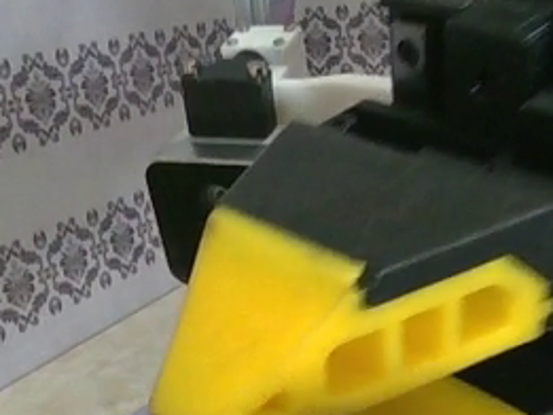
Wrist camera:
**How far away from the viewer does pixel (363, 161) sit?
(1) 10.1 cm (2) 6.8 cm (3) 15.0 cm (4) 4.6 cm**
3

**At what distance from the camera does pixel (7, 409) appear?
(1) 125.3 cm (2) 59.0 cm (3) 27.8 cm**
2

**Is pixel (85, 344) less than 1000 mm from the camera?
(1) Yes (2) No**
1

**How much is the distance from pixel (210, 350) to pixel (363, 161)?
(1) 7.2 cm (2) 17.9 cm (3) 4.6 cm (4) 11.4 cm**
3

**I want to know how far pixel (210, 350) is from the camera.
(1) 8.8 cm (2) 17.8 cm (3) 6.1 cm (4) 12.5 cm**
4

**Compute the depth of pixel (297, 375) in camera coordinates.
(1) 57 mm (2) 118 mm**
2

